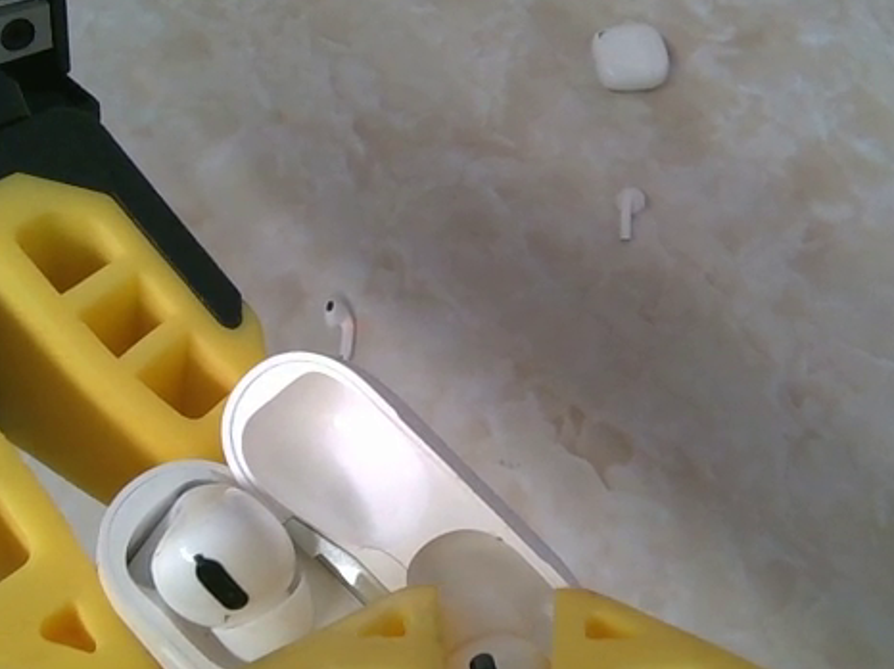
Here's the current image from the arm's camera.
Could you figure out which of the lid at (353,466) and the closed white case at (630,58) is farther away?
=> the closed white case
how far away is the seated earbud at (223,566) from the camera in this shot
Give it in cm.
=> 8.3 centimetres
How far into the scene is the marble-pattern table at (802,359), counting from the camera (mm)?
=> 402 millimetres
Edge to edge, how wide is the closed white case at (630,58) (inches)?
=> 1.8 inches
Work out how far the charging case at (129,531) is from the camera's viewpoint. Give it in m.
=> 0.090 metres
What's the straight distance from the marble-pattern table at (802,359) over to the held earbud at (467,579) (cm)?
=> 35.6 centimetres
